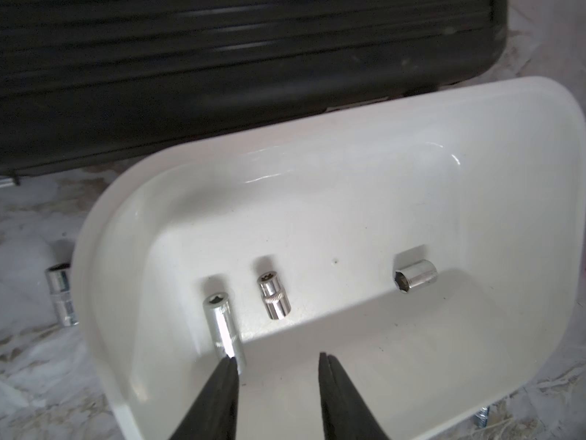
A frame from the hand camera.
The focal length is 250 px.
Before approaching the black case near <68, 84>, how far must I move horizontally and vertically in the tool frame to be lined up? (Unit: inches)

2.5 in left / 3.6 in up

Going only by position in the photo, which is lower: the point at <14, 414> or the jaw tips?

the point at <14, 414>

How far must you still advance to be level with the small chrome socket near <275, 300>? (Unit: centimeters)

6.6 cm

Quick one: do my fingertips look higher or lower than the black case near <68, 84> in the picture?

lower

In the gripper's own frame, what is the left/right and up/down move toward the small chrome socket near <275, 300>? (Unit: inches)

0.1 in left / 1.1 in down

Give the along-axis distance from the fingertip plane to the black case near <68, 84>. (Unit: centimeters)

2.1 cm

